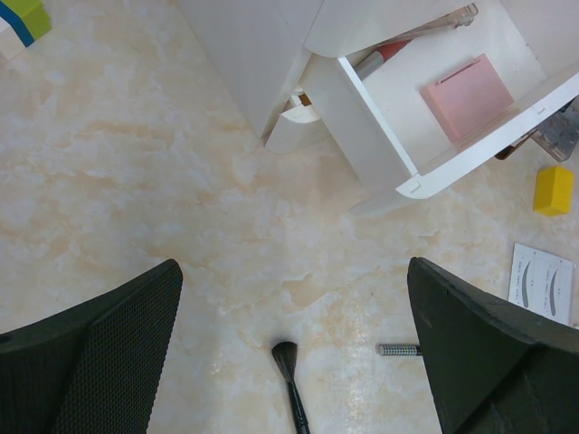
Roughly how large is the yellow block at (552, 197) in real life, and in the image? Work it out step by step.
Physical size ≈ 5.7 cm
Edge pixels: (550, 216), (557, 166)
Apparent size = √((557 - 550)² + (216 - 166)²) = 50 px
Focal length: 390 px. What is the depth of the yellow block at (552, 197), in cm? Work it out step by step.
Depth = focal length × physical size / apparent size = 390 × 5.7 / 50 = 44.5 cm
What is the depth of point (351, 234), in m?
0.39
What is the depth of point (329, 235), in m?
0.38
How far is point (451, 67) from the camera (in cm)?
34.0
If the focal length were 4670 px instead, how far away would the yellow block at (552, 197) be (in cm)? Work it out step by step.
Depth = focal length × physical size / apparent size = 4670 × 5.7 / 50 = 532.4 cm
